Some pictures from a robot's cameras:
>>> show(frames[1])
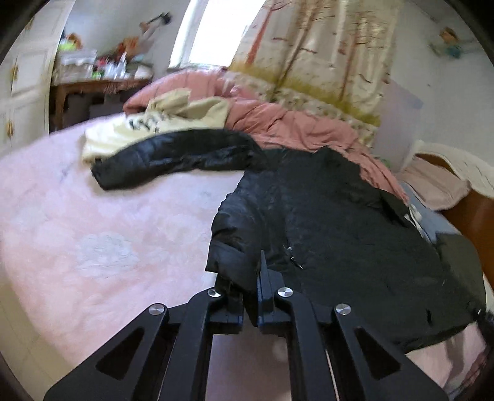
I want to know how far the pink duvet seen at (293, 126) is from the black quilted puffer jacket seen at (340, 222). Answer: 565 millimeters.
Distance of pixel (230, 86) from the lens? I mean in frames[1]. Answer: 702 millimeters.
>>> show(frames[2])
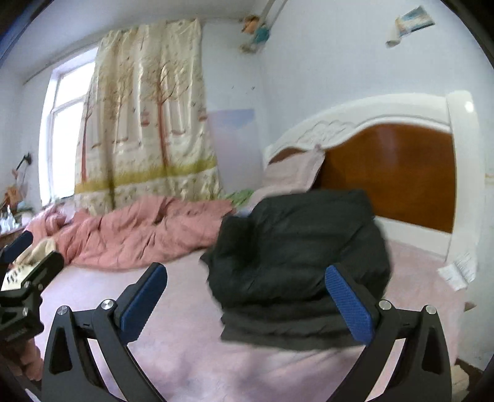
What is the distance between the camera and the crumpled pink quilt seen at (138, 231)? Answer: 730 millimeters.
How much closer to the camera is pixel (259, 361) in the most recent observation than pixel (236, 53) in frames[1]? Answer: 798 millimeters.
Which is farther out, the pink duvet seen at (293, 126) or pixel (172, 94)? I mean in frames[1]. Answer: The pink duvet seen at (293, 126).
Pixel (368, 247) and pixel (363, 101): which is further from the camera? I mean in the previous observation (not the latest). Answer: Pixel (363, 101).
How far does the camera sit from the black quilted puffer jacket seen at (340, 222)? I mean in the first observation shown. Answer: 387 millimeters.
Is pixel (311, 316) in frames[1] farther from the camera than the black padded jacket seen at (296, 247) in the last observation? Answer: No.
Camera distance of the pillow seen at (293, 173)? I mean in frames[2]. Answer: 886 millimeters.
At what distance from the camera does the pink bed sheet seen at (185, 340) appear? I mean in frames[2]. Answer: 279 millimeters.
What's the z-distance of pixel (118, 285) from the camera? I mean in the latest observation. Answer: 480 millimeters.
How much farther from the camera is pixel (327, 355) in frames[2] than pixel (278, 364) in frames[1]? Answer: 41 millimeters.
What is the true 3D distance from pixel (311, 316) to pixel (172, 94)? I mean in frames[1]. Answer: 705 millimeters.
